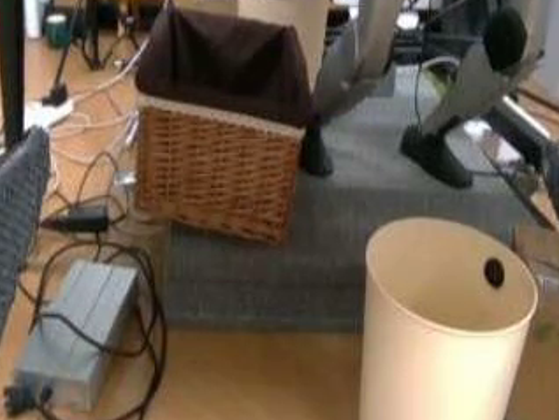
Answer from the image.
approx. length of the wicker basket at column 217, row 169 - 29.0 cm
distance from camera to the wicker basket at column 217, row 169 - 105.4 cm
